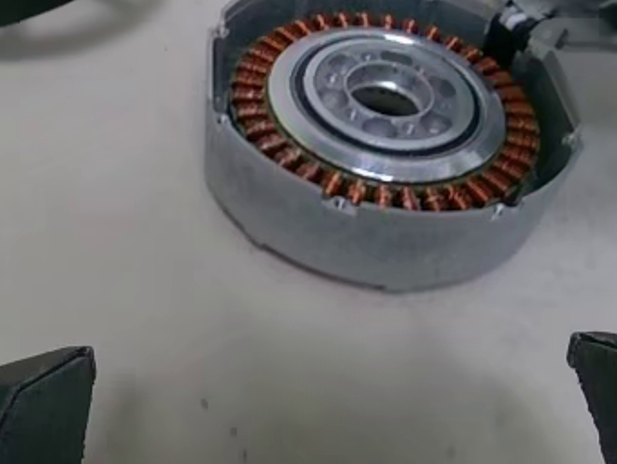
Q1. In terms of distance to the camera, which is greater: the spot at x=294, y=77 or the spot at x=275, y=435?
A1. It's the spot at x=294, y=77.

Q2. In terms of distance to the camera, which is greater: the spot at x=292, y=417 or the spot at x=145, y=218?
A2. It's the spot at x=145, y=218.

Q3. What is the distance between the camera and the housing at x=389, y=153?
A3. 152 millimeters from the camera.

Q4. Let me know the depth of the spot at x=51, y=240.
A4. It's roughly 156 millimeters from the lens.

